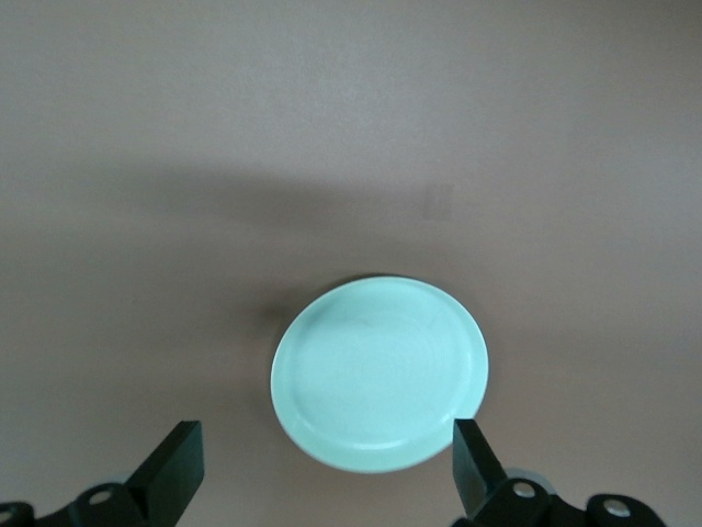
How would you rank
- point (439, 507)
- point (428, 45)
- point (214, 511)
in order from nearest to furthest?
point (428, 45) < point (214, 511) < point (439, 507)

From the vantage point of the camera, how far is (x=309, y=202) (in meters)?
0.325

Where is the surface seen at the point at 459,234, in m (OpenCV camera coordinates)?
(0.085, -0.027, 0.345)

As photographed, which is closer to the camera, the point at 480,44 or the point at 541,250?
the point at 480,44

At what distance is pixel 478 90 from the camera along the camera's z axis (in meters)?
0.316

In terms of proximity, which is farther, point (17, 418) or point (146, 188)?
point (17, 418)

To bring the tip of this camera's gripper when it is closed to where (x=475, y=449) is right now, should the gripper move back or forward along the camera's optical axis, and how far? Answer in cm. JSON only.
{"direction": "back", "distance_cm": 3.9}

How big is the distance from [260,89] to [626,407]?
0.437m

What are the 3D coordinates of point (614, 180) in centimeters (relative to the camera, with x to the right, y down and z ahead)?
(21.4, -7.2, 34.6)

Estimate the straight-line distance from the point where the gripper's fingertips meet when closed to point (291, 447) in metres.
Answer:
0.243

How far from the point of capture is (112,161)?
0.302m

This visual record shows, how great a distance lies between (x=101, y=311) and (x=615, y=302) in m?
0.434

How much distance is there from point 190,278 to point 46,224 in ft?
0.354

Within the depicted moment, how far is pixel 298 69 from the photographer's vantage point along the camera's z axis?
0.299 meters

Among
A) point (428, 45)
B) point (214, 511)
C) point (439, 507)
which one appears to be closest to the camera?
point (428, 45)

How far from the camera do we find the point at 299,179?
0.320 metres

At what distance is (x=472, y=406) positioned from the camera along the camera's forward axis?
380 millimetres

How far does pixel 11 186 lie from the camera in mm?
299

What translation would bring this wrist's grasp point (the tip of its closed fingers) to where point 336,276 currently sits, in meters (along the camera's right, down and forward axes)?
(-0.004, -0.056, 0.179)

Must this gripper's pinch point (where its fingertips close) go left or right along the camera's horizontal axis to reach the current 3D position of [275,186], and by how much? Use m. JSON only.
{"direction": "left", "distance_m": 0.049}

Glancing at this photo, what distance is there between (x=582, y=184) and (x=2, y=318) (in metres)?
0.469

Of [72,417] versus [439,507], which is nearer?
[72,417]

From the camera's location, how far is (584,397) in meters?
0.401

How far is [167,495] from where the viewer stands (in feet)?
0.401

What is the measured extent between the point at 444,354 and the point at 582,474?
0.691 feet

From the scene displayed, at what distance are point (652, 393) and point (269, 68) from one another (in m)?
0.450

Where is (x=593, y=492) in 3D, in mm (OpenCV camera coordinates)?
(246, 230, 433)
